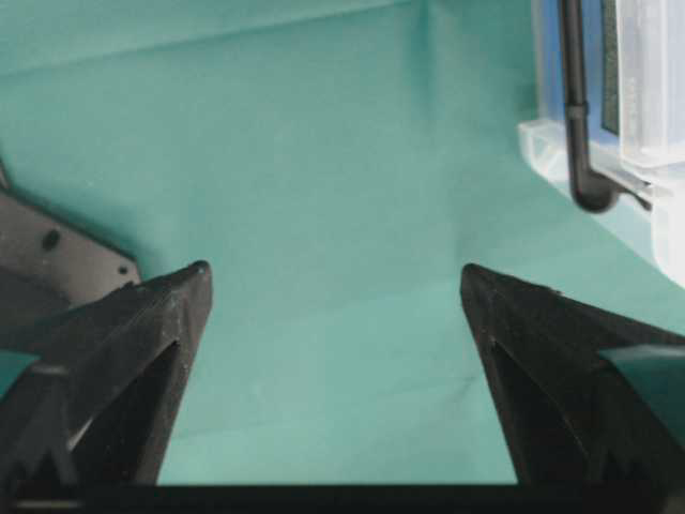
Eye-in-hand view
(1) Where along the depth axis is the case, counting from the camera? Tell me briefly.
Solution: Around 23.5 cm.
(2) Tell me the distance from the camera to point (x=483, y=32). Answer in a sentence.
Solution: Its depth is about 37.3 cm.
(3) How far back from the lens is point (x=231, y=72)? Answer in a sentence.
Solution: Its depth is about 36.5 cm.
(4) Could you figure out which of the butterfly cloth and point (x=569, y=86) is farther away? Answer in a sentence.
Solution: There isn't a butterfly cloth in this view.
